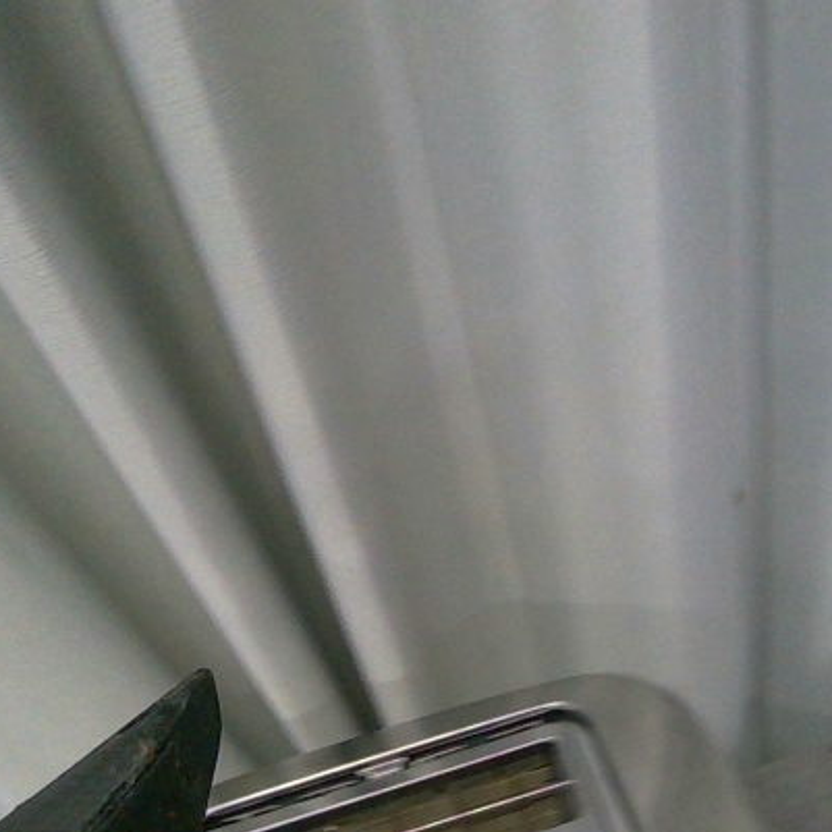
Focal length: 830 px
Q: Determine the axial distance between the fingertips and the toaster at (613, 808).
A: 0.126 m
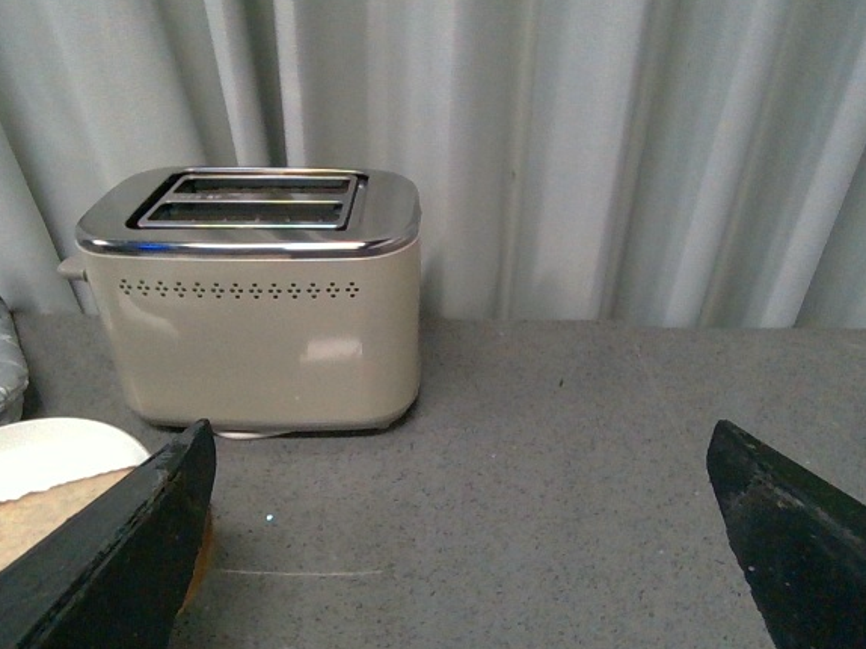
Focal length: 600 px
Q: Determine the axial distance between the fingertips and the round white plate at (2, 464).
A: 0.233 m
